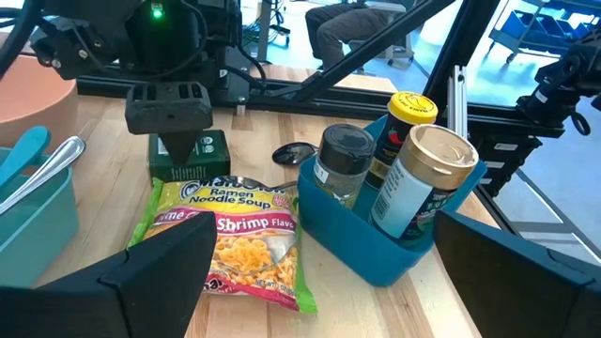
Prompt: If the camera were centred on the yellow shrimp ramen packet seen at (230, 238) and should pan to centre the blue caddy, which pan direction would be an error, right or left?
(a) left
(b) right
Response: (a)

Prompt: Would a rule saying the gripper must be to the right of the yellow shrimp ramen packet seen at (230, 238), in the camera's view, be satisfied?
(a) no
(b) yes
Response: (b)

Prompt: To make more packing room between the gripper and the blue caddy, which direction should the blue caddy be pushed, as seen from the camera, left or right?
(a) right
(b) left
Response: (a)

